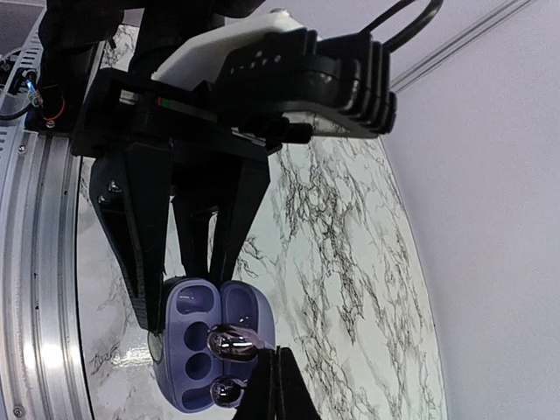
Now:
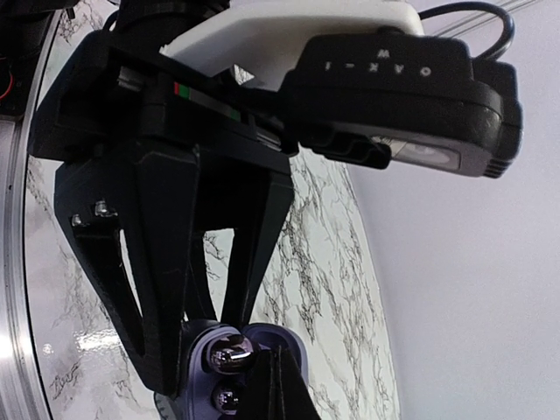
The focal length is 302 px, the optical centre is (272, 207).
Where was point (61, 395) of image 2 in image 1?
[99, 371]
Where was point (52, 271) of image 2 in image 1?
[100, 263]
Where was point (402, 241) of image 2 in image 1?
[449, 244]
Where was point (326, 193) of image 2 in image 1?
[370, 199]
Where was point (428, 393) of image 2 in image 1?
[477, 403]
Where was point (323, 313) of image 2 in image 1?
[365, 316]
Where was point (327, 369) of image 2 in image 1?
[368, 372]
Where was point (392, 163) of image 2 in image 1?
[436, 165]
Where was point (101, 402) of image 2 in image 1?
[135, 381]
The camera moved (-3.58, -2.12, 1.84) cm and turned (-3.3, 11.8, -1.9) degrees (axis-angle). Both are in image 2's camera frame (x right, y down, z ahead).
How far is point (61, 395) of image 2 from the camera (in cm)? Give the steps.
Same point in image 1: (99, 371)
Lens distortion: too large to triangulate
Estimated depth ≈ 18.0 cm
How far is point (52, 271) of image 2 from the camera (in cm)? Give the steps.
Same point in image 1: (100, 263)
Lens distortion: too large to triangulate
Estimated depth ≈ 21.6 cm
